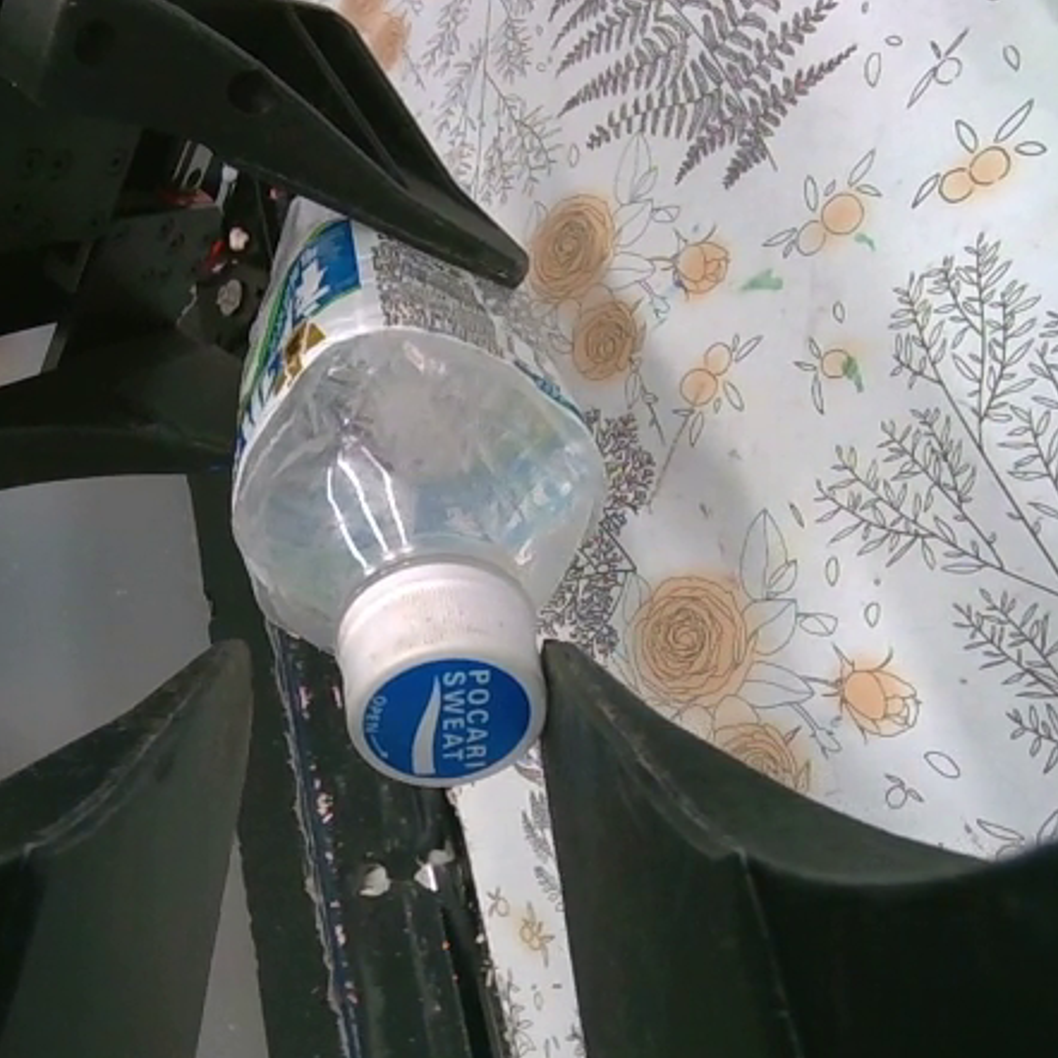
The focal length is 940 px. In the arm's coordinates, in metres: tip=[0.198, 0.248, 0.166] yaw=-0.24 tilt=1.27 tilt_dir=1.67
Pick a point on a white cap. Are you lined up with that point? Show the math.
White cap: pixel (436, 642)
Going straight down, the gripper lands at: (394, 660)
Gap right in the image ≈ 0.015 m
Gap up in the image ≈ 0.001 m
Image right, in the arm's axes = (cos(yaw), sin(yaw)) = (cos(-0.24), sin(-0.24)) = (0.971, -0.238)
Image up, in the arm's axes = (-sin(yaw), cos(yaw)) = (0.238, 0.971)
Move = gap right * image right + gap up * image up = 0.015 * (0.971, -0.238) + 0.001 * (0.238, 0.971) = (0.015, -0.003) m
Goal = tip + move = (0.198, 0.248) + (0.015, -0.003) = (0.213, 0.245) m
Distance to move = sqrt(0.015^2 + (-0.003)^2) = 0.015 m
Lined up (within 0.02 m)? 0.015 < 0.02, so yes
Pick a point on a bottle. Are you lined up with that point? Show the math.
Bottle: pixel (420, 470)
Going straight down, the gripper lands at: (394, 660)
Gap right in the image ≈ -0.001 m
Gap up in the image ≈ 0.034 m
Image right, in the arm's axes = (cos(yaw), sin(yaw)) = (cos(-0.24), sin(-0.24)) = (0.971, -0.238)
Image up, in the arm's axes = (-sin(yaw), cos(yaw)) = (0.238, 0.971)
Move = gap right * image right + gap up * image up = -0.001 * (0.971, -0.238) + 0.034 * (0.238, 0.971) = (0.007, 0.033) m
Goal = tip + move = (0.198, 0.248) + (0.007, 0.033) = (0.205, 0.281) m
Distance to move = sqrt(0.007^2 + 0.033^2) = 0.034 m
Lined up (within 0.02 m)? 0.034 >= 0.02, so no
